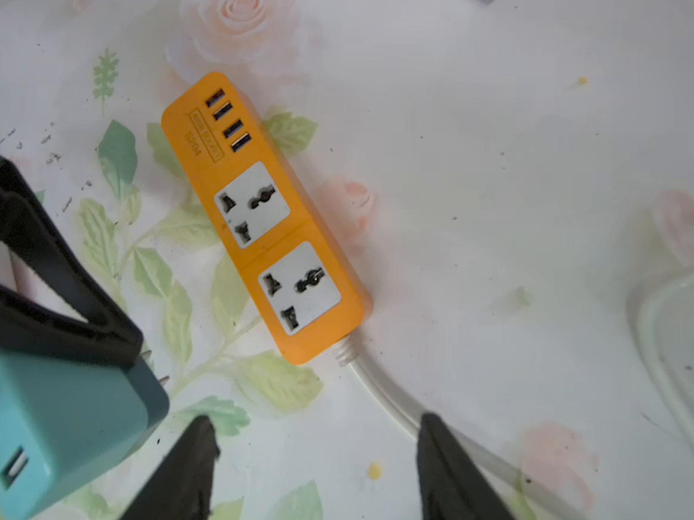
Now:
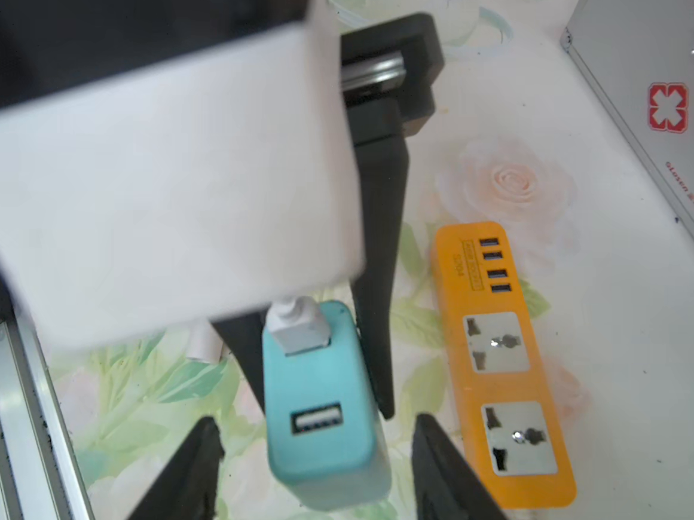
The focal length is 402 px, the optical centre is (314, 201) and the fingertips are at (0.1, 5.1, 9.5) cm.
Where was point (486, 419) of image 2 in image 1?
[266, 288]
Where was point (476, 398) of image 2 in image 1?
[252, 273]
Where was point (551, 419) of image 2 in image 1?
[325, 249]
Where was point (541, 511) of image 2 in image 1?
[354, 334]
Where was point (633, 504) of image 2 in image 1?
[441, 272]
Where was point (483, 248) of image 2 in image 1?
[211, 109]
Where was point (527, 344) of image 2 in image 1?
[282, 187]
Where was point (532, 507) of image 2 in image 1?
[336, 341]
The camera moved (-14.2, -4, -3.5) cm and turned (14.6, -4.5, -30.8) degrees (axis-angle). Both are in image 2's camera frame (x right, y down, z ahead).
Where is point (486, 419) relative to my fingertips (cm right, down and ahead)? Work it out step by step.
Same point in image 1: (266, 288)
Lens distortion: small
With the camera's turn undone = (266, 288) rotated by (-14.6, 4.5, 30.8) degrees = (225, 365)
Parallax in x = 225 - 486 = -261 px
Pixels from centre = 225 - 314 = -89 px
Depth = (focal length * move right - pixels from centre * move ahead) / parallax = (402 * (-14.2) - (-89) * (-3.5)) / (-261) = (-5708.4 - 311.5) / (-261) = -6019.9 / (-261) = 23.1 cm
Right of the camera: about 9.9 cm
Down from the camera: about 11.7 cm
From the fingertips = (right, down, depth) - fingertips = (9.9, 11.7, 23.1) - (0.1, 5.1, 9.5) = (9.8, 6.6, 13.6) cm
Would closing now pinch that exact spot? no
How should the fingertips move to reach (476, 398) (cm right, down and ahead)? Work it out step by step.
Same point in image 1: (252, 273)
Lens distortion: small
With the camera's turn undone = (252, 273) rotated by (-14.6, 4.5, 30.8) degrees = (222, 342)
Parallax in x = 222 - 476 = -254 px
Pixels from centre = 222 - 314 = -92 px
Depth = (focal length * move right - pixels from centre * move ahead) / parallax = (402 * (-14.2) - (-92) * (-3.5)) / (-254) = (-5708.4 - 322) / (-254) = -6030.4 / (-254) = 23.7 cm
Right of the camera: about 9.5 cm
Down from the camera: about 10.8 cm
From the fingertips = (right, down, depth) - fingertips = (9.5, 10.8, 23.7) - (0.1, 5.1, 9.5) = (9.4, 5.7, 14.2) cm
Would closing now pinch that exact spot? no
